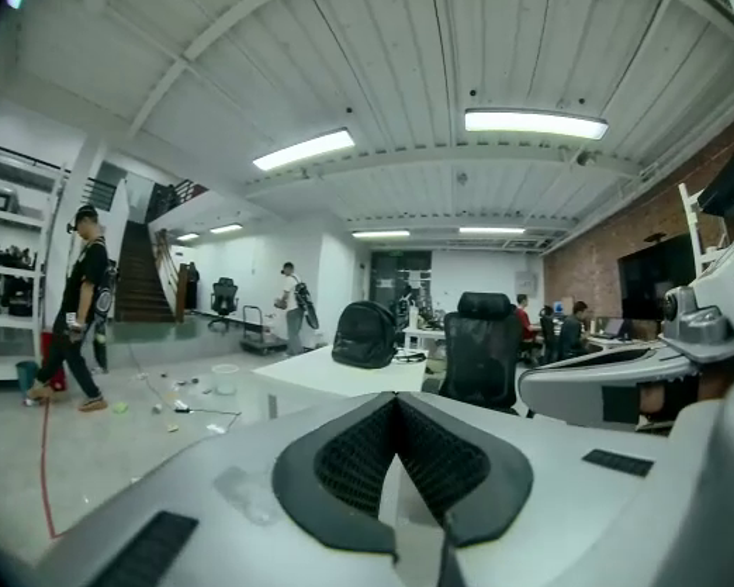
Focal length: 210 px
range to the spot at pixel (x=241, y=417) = 1.59 m
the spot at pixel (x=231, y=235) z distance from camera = 4.96 m
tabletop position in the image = (x=310, y=370)
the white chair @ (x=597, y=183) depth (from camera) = not in view
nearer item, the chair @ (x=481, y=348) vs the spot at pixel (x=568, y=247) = the chair @ (x=481, y=348)
